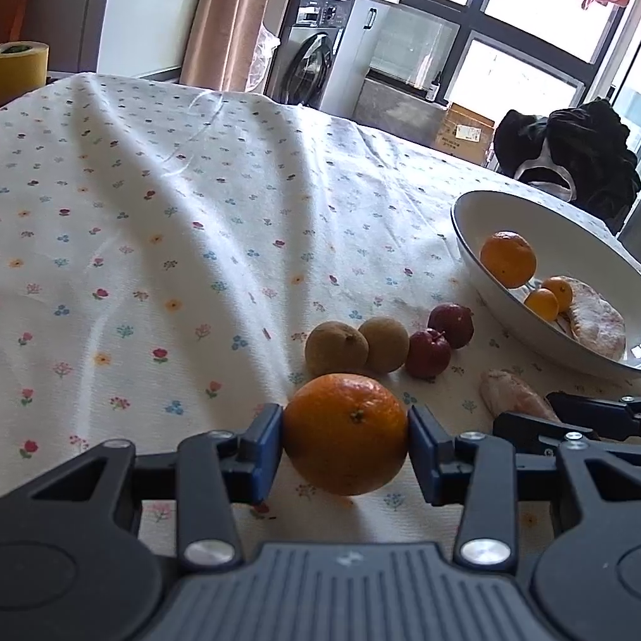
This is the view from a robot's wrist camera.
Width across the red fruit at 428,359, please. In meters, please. Approx. 0.022 m.
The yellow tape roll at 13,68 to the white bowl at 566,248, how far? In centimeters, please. Approx. 54.5 cm.
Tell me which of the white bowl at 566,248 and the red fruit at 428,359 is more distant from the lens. The white bowl.
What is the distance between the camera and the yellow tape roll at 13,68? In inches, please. Approx. 12.7 in.
